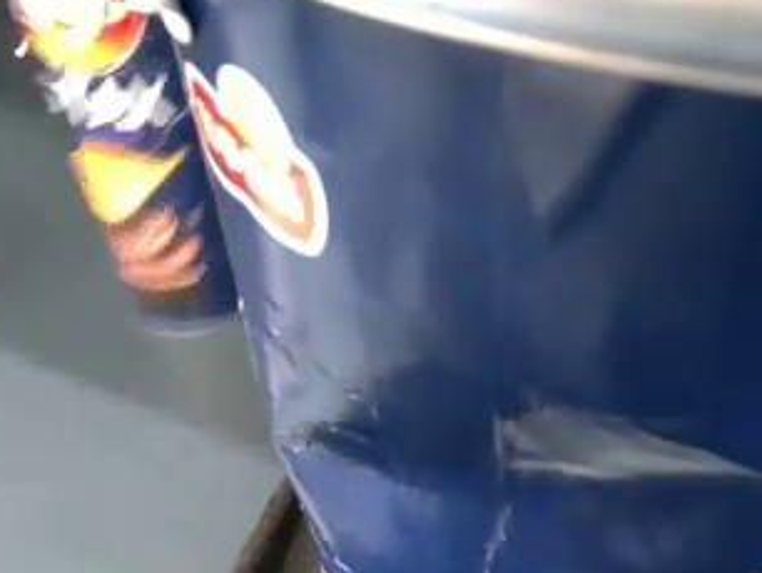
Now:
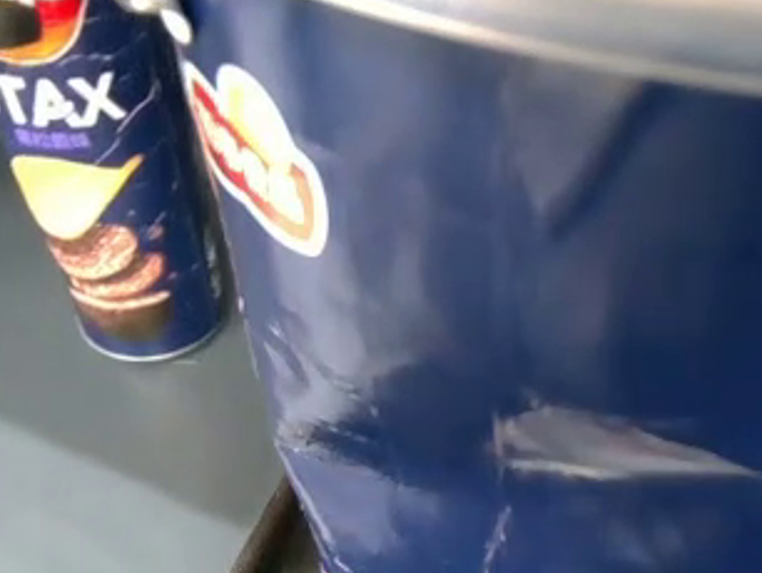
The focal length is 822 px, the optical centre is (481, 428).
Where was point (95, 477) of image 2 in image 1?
[142, 430]
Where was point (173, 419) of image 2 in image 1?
[209, 382]
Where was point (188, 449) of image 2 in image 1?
[223, 407]
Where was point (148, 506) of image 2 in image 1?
[189, 455]
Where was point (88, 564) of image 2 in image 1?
[138, 503]
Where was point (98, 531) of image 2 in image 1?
[146, 476]
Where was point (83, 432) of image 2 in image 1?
[130, 392]
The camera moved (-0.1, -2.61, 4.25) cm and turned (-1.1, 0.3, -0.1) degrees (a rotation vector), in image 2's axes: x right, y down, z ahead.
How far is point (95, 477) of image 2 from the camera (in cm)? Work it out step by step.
In image 1: (142, 430)
Lens distortion: small
Without the rotation = (142, 430) rotated by (1.1, -0.3, 0.1) degrees = (137, 414)
Shift in y = 414 - 477 = -63 px
Pixels from centre = 414 - 428 = -14 px
Depth = (focal length * move down - pixels from centre * move ahead) / shift = (822 * (-2.61) - (-14) * 4.25) / (-63) = (-2145.42 - (-59.5)) / (-63) = -2085.92 / (-63) = 33.1 cm
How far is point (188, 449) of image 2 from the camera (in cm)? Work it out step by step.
In image 1: (223, 407)
Lens distortion: small
Without the rotation = (223, 407) rotated by (1.1, -0.3, 0.1) degrees = (218, 391)
Shift in y = 391 - 449 = -58 px
Pixels from centre = 391 - 428 = -37 px
Depth = (focal length * move down - pixels from centre * move ahead) / shift = (822 * (-2.61) - (-37) * 4.25) / (-58) = (-2145.42 - (-157.25)) / (-58) = -1988.17 / (-58) = 34.3 cm
